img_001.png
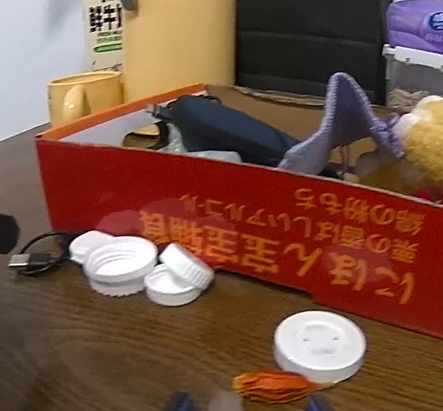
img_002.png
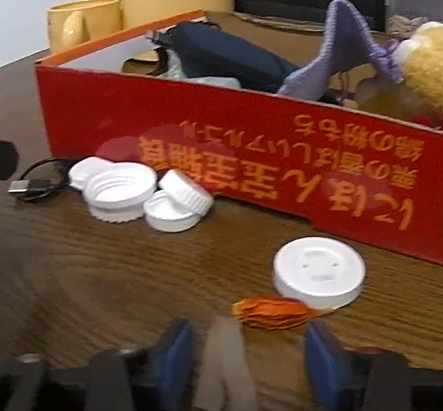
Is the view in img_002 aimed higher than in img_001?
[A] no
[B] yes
[A] no
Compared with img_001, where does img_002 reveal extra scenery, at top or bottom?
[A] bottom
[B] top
[A] bottom
